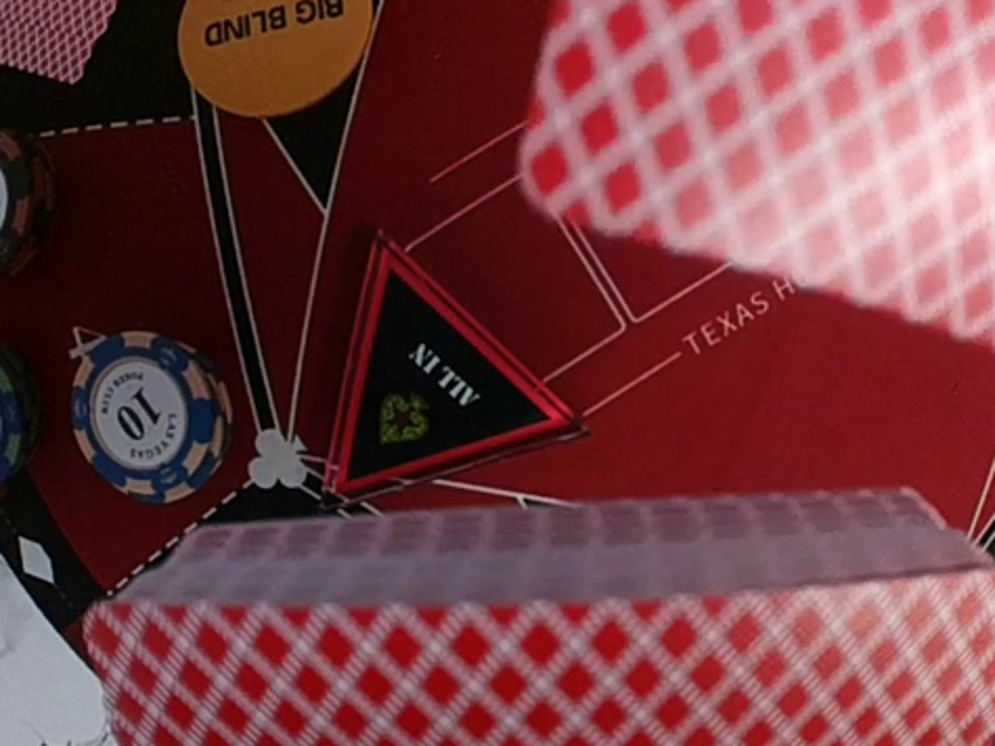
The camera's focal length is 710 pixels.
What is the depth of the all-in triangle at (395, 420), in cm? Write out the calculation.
Actual size ~ 5.5 cm
Endpoints: (330, 489), (483, 328)
Size in the image = sqrt((483 - 330)**2 + (489 - 328)**2) = 222 px
Distance from the camera = focal length * actual size / size in the image = 710 * 5.5 / 222 = 17.6 cm
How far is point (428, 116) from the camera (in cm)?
15.1
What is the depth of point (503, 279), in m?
0.164
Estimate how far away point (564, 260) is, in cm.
16.5
